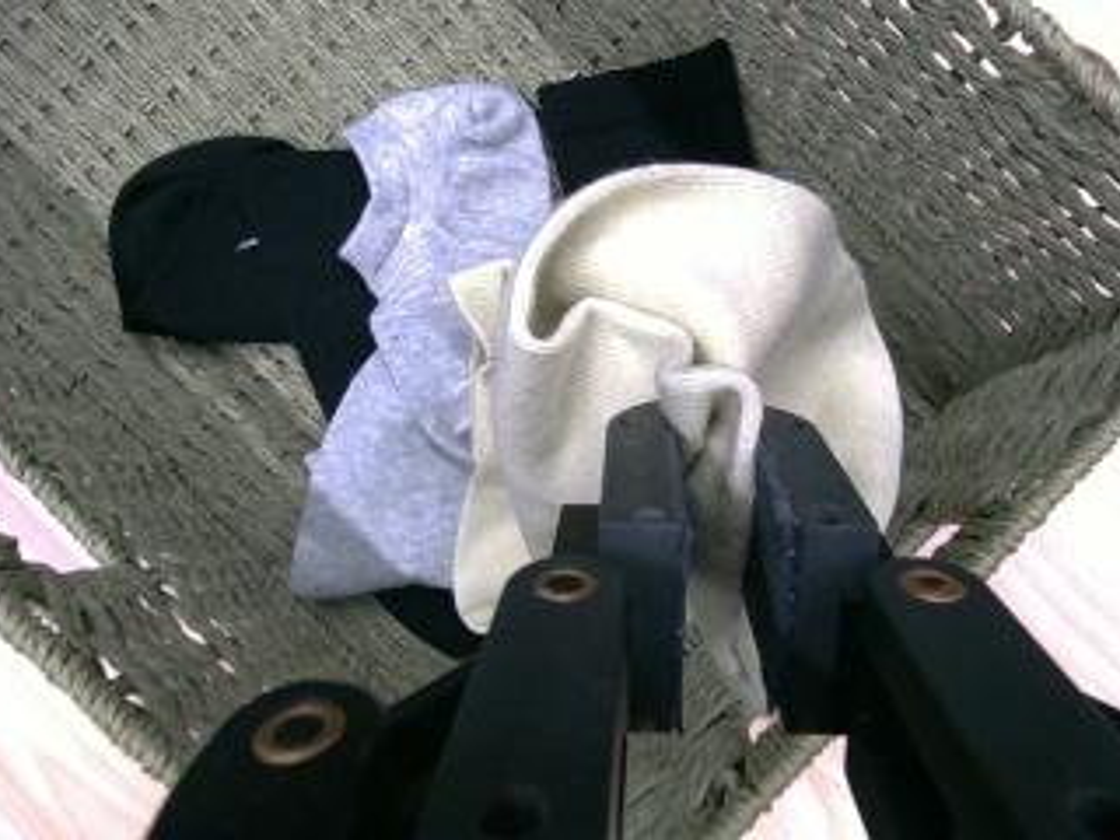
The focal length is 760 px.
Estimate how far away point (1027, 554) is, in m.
0.290
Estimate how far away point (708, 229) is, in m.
0.126
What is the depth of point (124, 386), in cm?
27.3
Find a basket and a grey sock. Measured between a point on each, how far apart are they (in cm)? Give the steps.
Basket: pixel (1055, 250), depth: about 22.4 cm
Grey sock: pixel (446, 148), depth: about 26.1 cm
Difference in the image plane: about 19.5 cm
Depth difference = 26.1 - 22.4 = 3.7 cm
Straight-line distance = sqrt(difference in the image plane^2 + depth difference^2) = sqrt(19.5^2 + 3.7^2) = 19.8 cm
